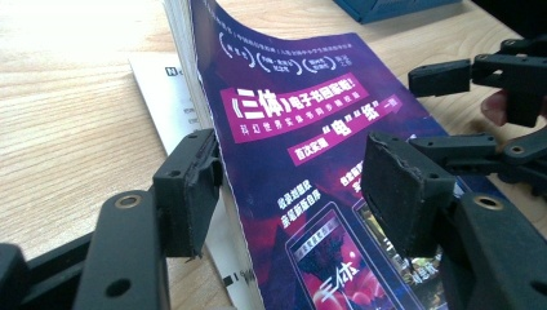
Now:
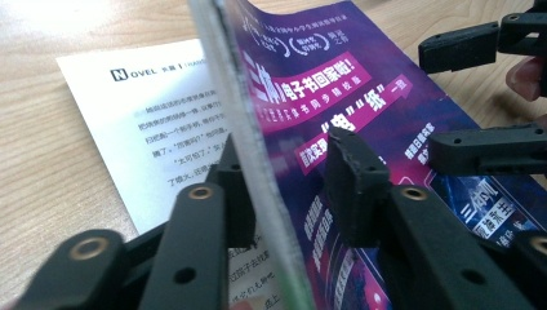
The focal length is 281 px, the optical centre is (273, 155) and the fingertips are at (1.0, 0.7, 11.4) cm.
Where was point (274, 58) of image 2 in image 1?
[285, 78]
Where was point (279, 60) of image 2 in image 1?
[291, 78]
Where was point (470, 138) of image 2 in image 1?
[440, 142]
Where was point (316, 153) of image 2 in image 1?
[314, 148]
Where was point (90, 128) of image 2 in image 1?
[149, 107]
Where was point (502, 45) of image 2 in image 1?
[475, 78]
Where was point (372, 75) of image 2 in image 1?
[369, 93]
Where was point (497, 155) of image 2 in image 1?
[460, 156]
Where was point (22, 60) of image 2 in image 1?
[100, 54]
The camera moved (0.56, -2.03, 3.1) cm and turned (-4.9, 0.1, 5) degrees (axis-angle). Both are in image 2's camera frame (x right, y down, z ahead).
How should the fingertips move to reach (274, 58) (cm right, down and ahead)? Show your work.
Same point in image 1: (285, 78)
Lens distortion: small
Without the rotation = (285, 78) rotated by (4.9, -0.1, -5) degrees = (277, 51)
Disparity in y = 51 - 58 = -7 px, too small to triangulate
Depth: about 14.6 cm
Right of the camera = (x - centre x) * depth / focal length = (274 - 273) * 14.6 / 281 = 0.1 cm
Down from the camera = (y - centre y) * depth / focal length = (58 - 155) * 14.6 / 281 = -5.0 cm
From the fingertips = (right, down, depth) - fingertips = (0.1, -5.0, 14.6) - (1.0, 0.7, 11.4) = (-0.9, -5.7, 3.2) cm
Between the fingers? no
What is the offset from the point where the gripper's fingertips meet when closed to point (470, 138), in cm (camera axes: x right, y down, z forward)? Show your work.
Same point in image 1: (440, 142)
Lens distortion: small
Without the rotation = (440, 142) rotated by (4.9, -0.1, -5) degrees = (438, 103)
Disparity in y = 103 - 138 = -35 px
Pixels from centre = 103 - 155 = -52 px
Depth = (focal length * move down - pixels from centre * move ahead) / disparity = (281 * (-2.03) - (-52) * 3.1) / (-35) = (-570.43 - (-161.2)) / (-35) = -409.23 / (-35) = 11.7 cm
Right of the camera = (x - centre x) * depth / focal length = (470 - 273) * 11.7 / 281 = 8.2 cm
Down from the camera = (y - centre y) * depth / focal length = (138 - 155) * 11.7 / 281 = -0.7 cm
From the fingertips = (right, down, depth) - fingertips = (8.2, -0.7, 11.7) - (1.0, 0.7, 11.4) = (7.2, -1.4, 0.3) cm
Between the fingers? no
